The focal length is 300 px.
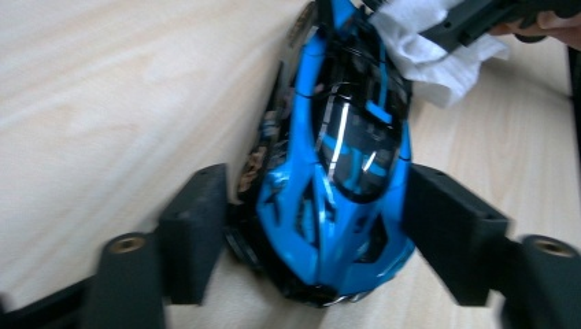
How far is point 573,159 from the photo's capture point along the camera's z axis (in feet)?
0.74

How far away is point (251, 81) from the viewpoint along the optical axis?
0.480ft

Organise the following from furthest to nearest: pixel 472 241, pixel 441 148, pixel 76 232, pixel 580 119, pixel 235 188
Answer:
1. pixel 580 119
2. pixel 441 148
3. pixel 235 188
4. pixel 76 232
5. pixel 472 241

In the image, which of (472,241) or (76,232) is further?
(76,232)

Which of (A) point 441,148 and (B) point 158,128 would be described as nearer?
(B) point 158,128

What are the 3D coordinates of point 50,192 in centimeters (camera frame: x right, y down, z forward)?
(-7.7, 0.9, 9.5)

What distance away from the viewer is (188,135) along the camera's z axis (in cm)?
12.1

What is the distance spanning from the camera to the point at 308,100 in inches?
3.66

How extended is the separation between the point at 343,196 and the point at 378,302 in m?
0.06

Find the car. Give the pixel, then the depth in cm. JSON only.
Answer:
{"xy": [343, 170], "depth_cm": 8.8}

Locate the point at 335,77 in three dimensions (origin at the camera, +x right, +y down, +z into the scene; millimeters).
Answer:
(15, -28, 97)

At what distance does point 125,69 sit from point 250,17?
0.252 feet

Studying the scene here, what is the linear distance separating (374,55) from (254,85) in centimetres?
6.0

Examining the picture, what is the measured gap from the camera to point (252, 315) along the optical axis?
0.328 ft

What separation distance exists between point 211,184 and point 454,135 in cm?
16.6

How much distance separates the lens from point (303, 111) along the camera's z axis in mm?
91

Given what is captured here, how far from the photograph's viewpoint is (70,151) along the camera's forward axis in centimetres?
10.3

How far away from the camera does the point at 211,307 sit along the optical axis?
3.80 inches
